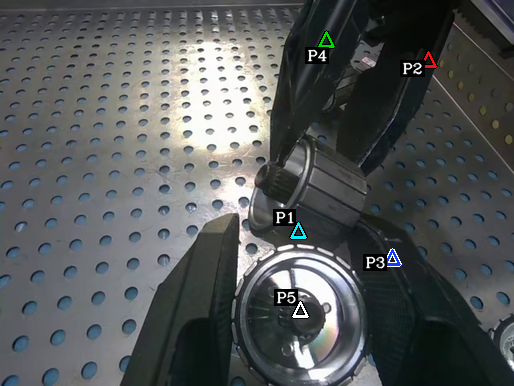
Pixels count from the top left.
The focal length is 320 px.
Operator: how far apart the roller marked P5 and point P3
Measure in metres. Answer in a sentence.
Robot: In the real scene, the roller marked P5 and point P3 are separated by 0.027 m, point to point.
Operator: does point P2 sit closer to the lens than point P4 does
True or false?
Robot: false
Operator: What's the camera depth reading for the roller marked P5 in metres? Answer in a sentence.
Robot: The camera is separated from the roller marked P5 by 0.077 m.
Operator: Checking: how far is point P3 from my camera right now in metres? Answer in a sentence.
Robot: From where the picture was taken, point P3 is about 0.080 m away.
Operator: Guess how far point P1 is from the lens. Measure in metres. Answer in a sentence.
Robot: The camera sees point P1 at a depth of 0.089 m.
